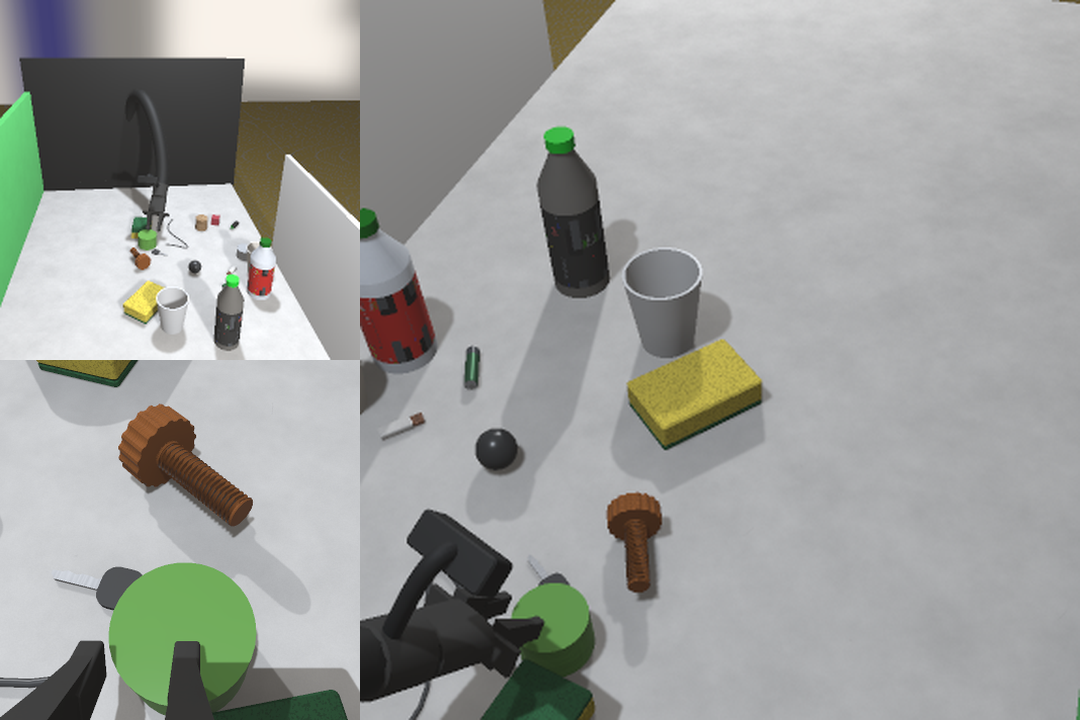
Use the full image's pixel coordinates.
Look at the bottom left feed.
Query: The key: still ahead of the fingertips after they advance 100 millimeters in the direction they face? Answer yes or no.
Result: No.
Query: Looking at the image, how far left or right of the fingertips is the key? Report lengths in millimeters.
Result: 32 millimeters to the left, more or less.
